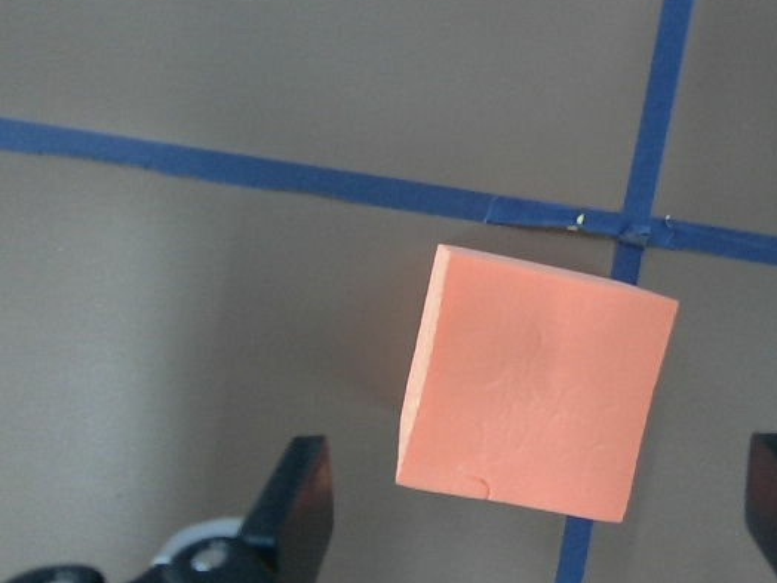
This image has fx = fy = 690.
Tell me how far the end effector's fingertips are from the orange block near (x=539, y=359). Use inches. 1.0 inches away.
